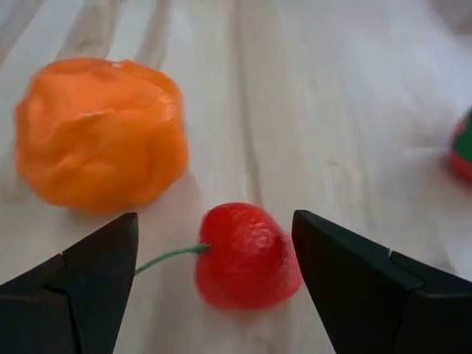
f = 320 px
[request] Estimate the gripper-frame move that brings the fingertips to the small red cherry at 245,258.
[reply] Right: 0.8 cm; down: 0.9 cm; back: 0.3 cm.
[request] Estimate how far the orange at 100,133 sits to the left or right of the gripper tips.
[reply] Left: 4.3 cm.
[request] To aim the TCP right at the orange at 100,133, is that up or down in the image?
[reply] Up.
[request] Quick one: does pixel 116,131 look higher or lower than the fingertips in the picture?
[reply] Higher.
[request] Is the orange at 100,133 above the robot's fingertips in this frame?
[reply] Yes.
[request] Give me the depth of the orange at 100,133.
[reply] 11.5 cm.
